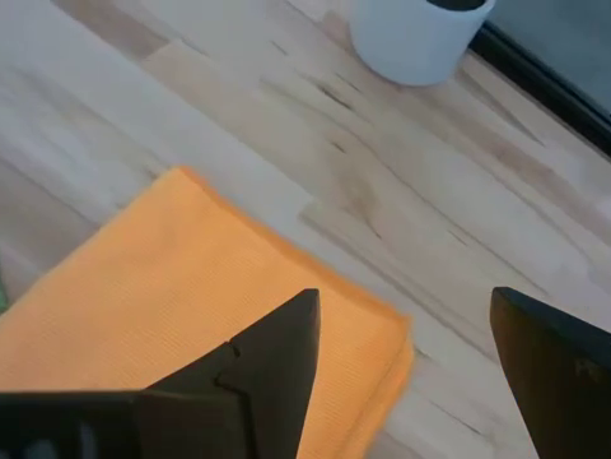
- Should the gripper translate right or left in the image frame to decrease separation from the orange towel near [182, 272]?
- Left
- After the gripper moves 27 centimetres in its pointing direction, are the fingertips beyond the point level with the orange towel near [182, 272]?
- Yep
